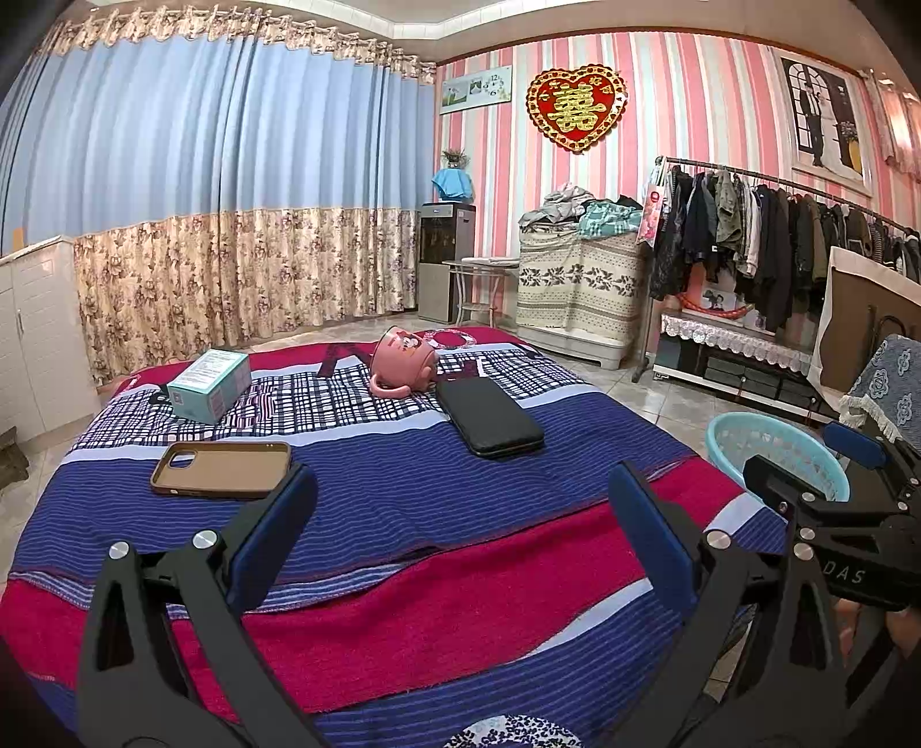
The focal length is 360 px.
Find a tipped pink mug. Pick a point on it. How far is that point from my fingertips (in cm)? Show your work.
Where the fingertips would meet: at (459, 459), depth: about 13.1 cm
Tipped pink mug: at (402, 364), depth: about 43.8 cm
Forward = object depth - fingertip depth = 43.8 - 13.1 = 30.7 cm
Right of the fingertips: about -7.2 cm
Down from the fingertips: about -3.7 cm
Straight-line distance = sqrt(forward^2 + right^2 + down^2) = sqrt(30.7^2 + (-7.2)^2 + (-3.7)^2) = 31.7 cm
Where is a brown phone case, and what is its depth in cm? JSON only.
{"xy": [222, 469], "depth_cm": 27.5}
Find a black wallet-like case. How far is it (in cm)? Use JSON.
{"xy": [490, 418], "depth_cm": 37.9}
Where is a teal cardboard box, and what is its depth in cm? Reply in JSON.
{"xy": [212, 384], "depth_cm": 34.3}
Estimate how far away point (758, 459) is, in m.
0.124
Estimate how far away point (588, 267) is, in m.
1.959
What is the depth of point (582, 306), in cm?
205.2
